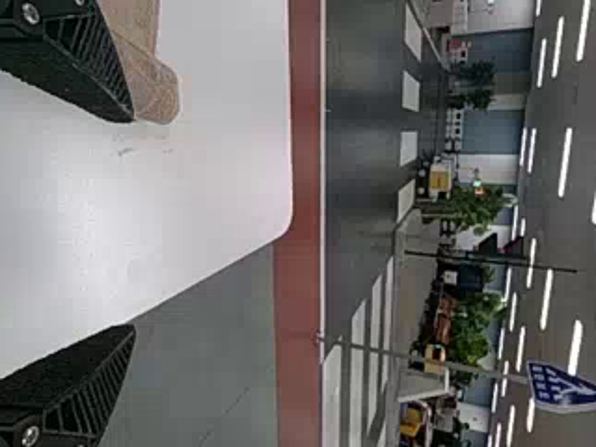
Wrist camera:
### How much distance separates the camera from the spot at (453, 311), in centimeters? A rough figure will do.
roughly 1189 cm

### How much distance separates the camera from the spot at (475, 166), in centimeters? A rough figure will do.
roughly 1357 cm

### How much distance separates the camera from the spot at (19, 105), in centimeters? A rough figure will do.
roughly 24 cm

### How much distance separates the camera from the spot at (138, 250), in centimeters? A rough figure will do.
roughly 34 cm

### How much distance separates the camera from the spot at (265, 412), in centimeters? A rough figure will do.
roughly 252 cm

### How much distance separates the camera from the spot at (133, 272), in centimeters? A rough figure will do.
roughly 34 cm

